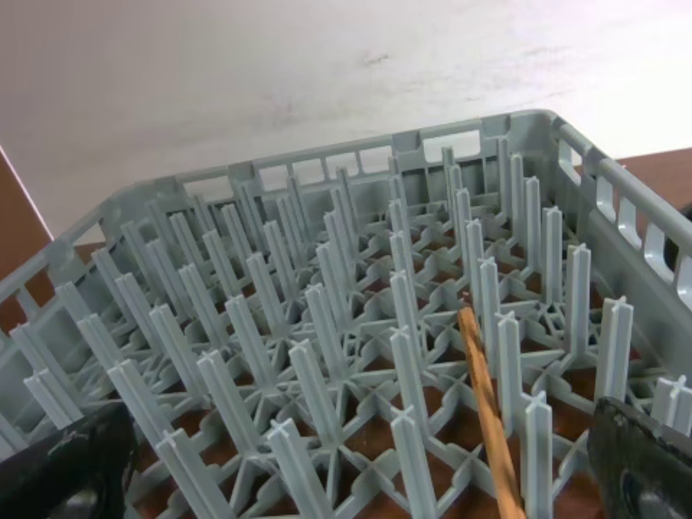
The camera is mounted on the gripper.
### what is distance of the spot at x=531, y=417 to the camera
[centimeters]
17.7 centimeters

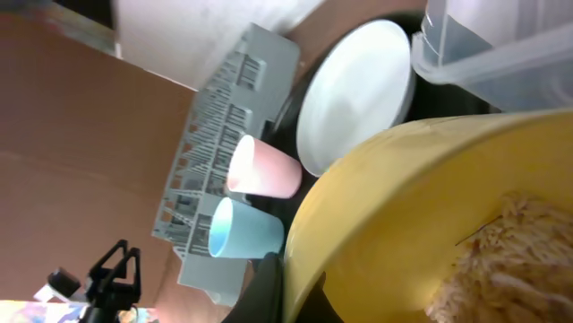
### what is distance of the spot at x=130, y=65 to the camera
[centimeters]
104.6 centimeters

